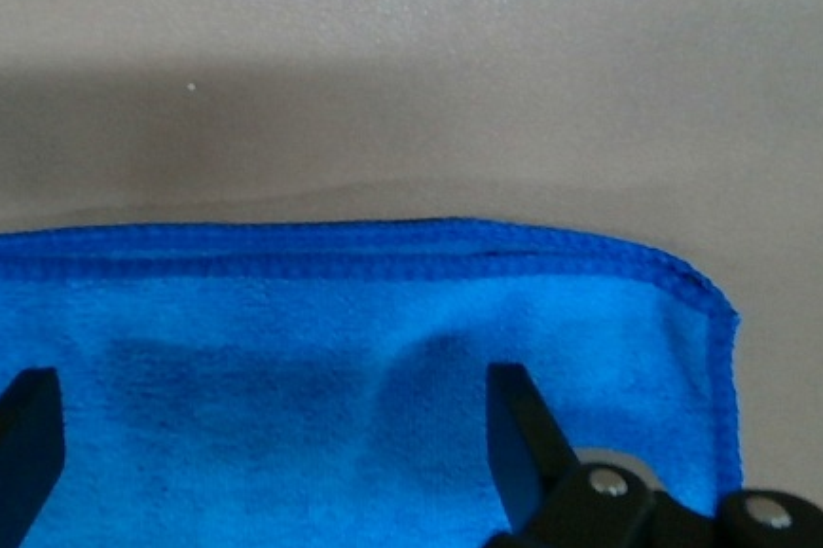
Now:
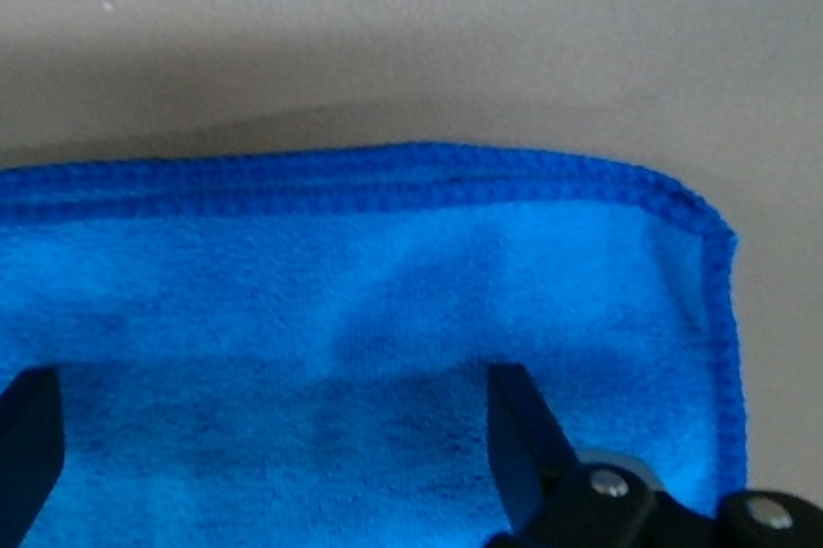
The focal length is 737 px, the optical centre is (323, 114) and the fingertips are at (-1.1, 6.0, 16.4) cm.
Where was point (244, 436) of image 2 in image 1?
[291, 477]
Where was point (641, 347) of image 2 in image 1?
[650, 409]
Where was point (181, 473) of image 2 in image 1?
[231, 508]
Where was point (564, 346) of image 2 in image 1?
[581, 405]
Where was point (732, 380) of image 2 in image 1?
[731, 443]
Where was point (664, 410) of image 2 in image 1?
[669, 467]
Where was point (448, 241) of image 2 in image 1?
[483, 308]
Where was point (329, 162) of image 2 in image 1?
[381, 233]
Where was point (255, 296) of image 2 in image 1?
[312, 351]
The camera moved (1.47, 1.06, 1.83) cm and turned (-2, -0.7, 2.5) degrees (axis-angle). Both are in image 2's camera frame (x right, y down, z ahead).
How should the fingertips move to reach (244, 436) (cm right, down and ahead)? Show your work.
Same point in image 1: (291, 477)
Lens distortion: small
Without the rotation = (291, 477) rotated by (2, 0.7, -2.5) degrees = (316, 446)
Disparity in x = 316 - 244 = 72 px
Pixels from centre = 316 - 323 = -7 px
Depth = (focal length * move right - pixels from centre * move ahead) / disparity = (737 * 1.47 - (-7) * 1.83) / 72 = (1083.39 - (-12.81)) / 72 = 1096.2 / 72 = 15.2 cm
Right of the camera = (x - centre x) * depth / focal length = (244 - 323) * 15.2 / 737 = -1.6 cm
Down from the camera = (y - centre y) * depth / focal length = (436 - 114) * 15.2 / 737 = 6.6 cm
Offset = (right, down, depth) - fingertips = (-1.6, 6.6, 15.2) - (-1.1, 6.0, 16.4) = (-0.5, 0.6, -1.2) cm
Between the fingers? yes
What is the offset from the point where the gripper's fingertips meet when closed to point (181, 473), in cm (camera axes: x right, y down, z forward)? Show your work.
Same point in image 1: (231, 508)
Lens distortion: small
Without the rotation = (231, 508) rotated by (2, 0.7, -2.5) degrees = (258, 478)
Disparity in x = 258 - 181 = 77 px
Pixels from centre = 258 - 323 = -65 px
Depth = (focal length * move right - pixels from centre * move ahead) / disparity = (737 * 1.47 - (-65) * 1.83) / 77 = (1083.39 - (-118.95)) / 77 = 1202.34 / 77 = 15.6 cm
Right of the camera = (x - centre x) * depth / focal length = (181 - 323) * 15.6 / 737 = -3.0 cm
Down from the camera = (y - centre y) * depth / focal length = (473 - 114) * 15.6 / 737 = 7.6 cm
Offset = (right, down, depth) - fingertips = (-3.0, 7.6, 15.6) - (-1.1, 6.0, 16.4) = (-1.9, 1.6, -0.8) cm
Between the fingers? maybe
